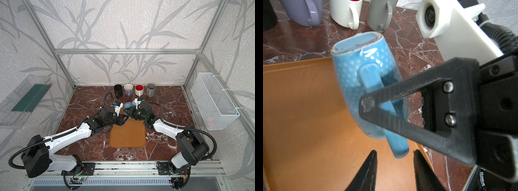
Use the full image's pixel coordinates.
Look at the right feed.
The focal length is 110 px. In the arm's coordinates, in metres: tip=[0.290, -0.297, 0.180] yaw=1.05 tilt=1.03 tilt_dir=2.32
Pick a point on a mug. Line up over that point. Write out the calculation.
Mug: pixel (359, 77)
Spot straight below the gripper: (394, 157)
Offset right in the image ≈ -0.042 m
Offset up in the image ≈ 0.057 m
Image right, in the arm's axes = (cos(yaw), sin(yaw)) = (cos(1.05), sin(1.05)) = (0.498, 0.867)
Image up, in the arm's axes = (-sin(yaw), cos(yaw)) = (-0.867, 0.498)
Move = offset right × image right + offset up × image up = -0.042 × (0.498, 0.867) + 0.057 × (-0.867, 0.498) = (-0.070, -0.008) m
New position = tip + move = (0.290, -0.297) + (-0.070, -0.008) = (0.220, -0.305) m
Length of the move = √((-0.070)² + (-0.008)²) = 0.070 m
Lined up before the move (within 0.02 m)? 0.070 ≥ 0.02, so no
